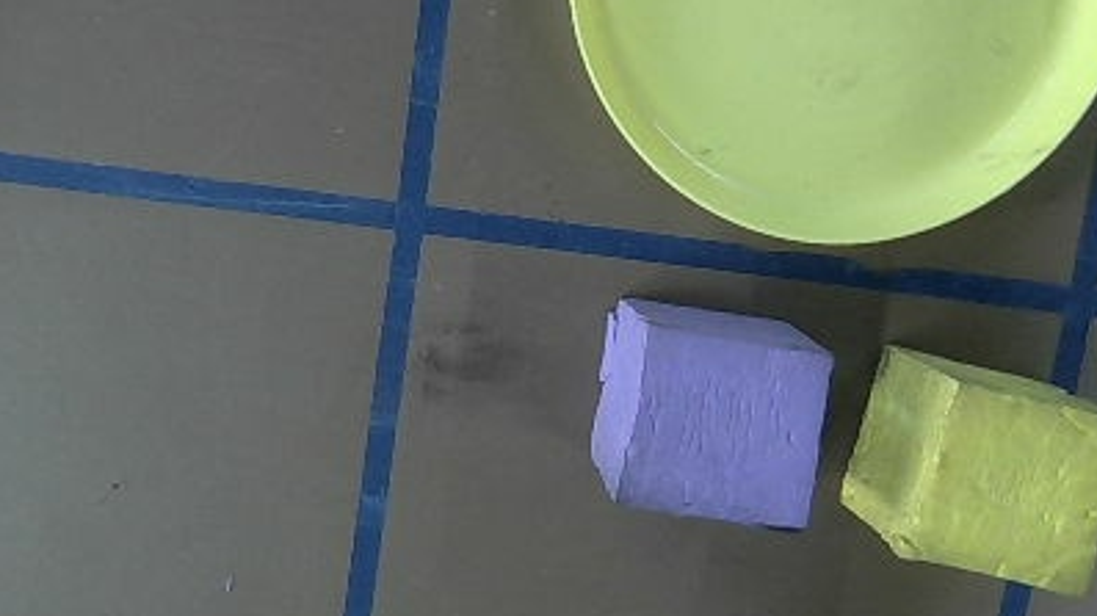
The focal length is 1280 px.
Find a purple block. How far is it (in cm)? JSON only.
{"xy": [711, 401], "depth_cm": 39.4}
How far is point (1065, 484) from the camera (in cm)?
39.8
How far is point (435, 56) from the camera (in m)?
0.432
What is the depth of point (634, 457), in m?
0.397
